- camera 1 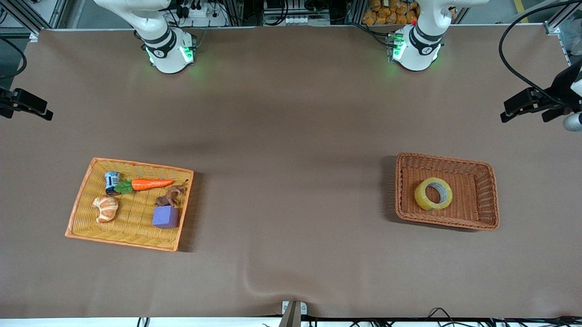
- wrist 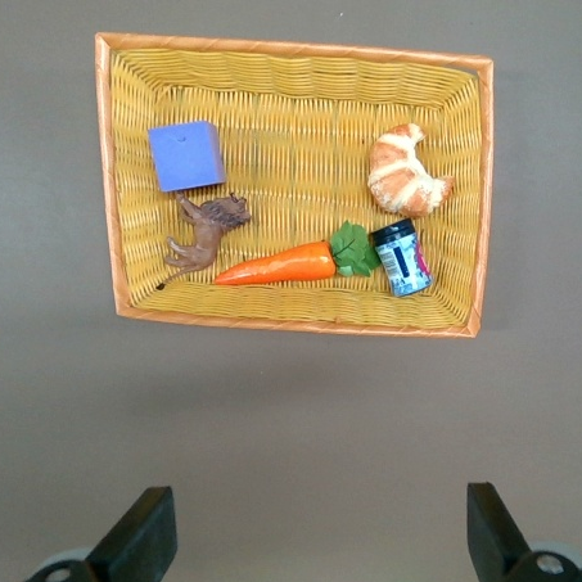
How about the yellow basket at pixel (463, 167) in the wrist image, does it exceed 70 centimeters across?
nope
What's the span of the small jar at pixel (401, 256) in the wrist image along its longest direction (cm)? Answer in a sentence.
The object referred to as the small jar at pixel (401, 256) in the wrist image is roughly 7.7 centimeters long.
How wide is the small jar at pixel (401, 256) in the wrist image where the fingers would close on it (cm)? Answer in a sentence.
Measured across, the small jar at pixel (401, 256) in the wrist image comes to 4.5 centimeters.
